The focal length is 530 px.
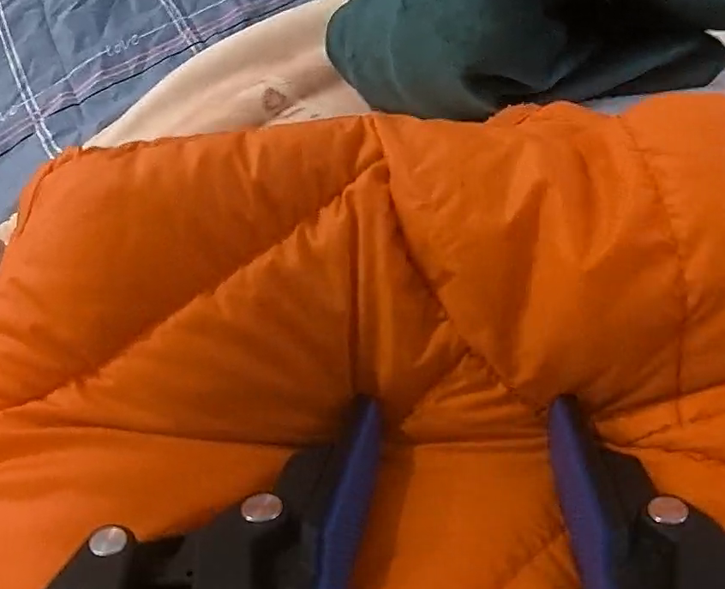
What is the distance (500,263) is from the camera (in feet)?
0.344

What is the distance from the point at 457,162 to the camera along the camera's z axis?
0.113 meters

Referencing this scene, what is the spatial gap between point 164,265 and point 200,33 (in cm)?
90.1

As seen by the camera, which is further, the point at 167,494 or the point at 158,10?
the point at 158,10

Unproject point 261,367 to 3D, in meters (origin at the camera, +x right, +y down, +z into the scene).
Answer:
(-0.021, 0.015, 0.109)

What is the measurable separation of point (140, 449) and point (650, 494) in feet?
0.334

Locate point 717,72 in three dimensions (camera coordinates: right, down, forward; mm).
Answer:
(248, -162, 290)

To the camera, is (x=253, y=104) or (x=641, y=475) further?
(x=253, y=104)

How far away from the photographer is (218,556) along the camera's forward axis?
0.070 metres

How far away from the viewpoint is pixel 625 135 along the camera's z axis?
0.111 metres

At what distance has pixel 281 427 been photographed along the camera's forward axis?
4.41 inches

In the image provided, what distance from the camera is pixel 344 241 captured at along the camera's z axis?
0.111 metres

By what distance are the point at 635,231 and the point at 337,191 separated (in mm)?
65

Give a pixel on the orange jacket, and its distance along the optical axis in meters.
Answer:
[376, 267], 0.110 meters

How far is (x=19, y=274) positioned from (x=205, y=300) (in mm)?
53

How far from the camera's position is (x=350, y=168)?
11.8 cm

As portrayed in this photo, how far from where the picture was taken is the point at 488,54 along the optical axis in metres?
0.251

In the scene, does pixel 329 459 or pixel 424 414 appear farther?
pixel 424 414
